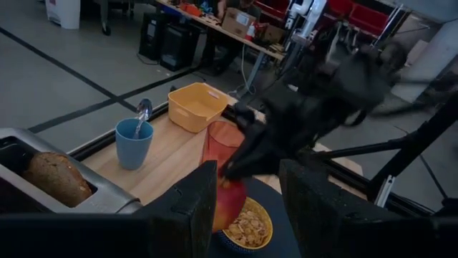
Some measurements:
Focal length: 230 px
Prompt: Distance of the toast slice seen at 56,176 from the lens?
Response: 26.3 centimetres

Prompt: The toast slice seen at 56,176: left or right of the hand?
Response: Left

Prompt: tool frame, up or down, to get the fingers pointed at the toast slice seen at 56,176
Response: Down

